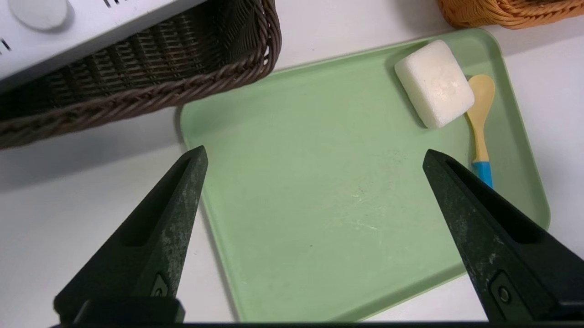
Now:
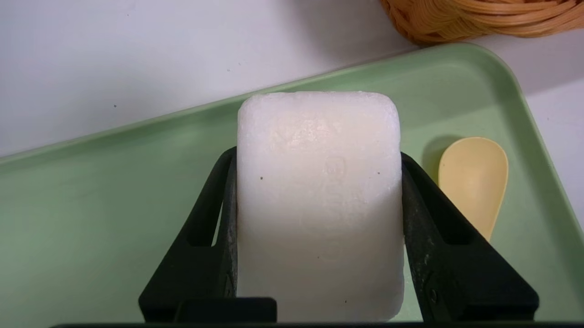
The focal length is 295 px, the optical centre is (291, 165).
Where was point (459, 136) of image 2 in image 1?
[473, 75]
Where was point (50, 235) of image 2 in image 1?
[291, 112]
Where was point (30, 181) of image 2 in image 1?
[279, 86]
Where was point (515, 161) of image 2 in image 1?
[497, 89]
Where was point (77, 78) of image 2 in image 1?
[293, 34]
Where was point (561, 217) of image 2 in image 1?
[515, 115]
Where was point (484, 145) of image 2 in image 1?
[485, 78]
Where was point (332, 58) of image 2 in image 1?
[414, 32]
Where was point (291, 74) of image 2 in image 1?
[395, 39]
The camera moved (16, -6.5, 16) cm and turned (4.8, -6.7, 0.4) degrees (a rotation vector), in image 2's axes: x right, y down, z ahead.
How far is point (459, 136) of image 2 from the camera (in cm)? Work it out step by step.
Match in image 1: (473, 75)
Lens distortion: small
Corrected for the turn = (473, 75) rotated by (-4.8, 6.7, -0.4) degrees = (519, 94)
Shift in x = 519 - 459 = 60 px
Pixels from centre = 519 - 291 = 228 px
Depth = (focal length * move right - pixels from centre * move ahead) / shift = (295 * 16 - 228 * 16) / 60 = (4720 - 3648) / 60 = 1072 / 60 = 17.9 cm
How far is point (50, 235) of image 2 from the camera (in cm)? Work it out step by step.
Match in image 1: (291, 112)
Lens distortion: small
Corrected for the turn = (291, 112) rotated by (-4.8, 6.7, -0.4) degrees = (325, 137)
Shift in x = 325 - 50 = 275 px
Pixels from centre = 325 - 291 = 34 px
Depth = (focal length * move right - pixels from centre * move ahead) / shift = (295 * 16 - 34 * 16) / 275 = (4720 - 544) / 275 = 4176 / 275 = 15.2 cm
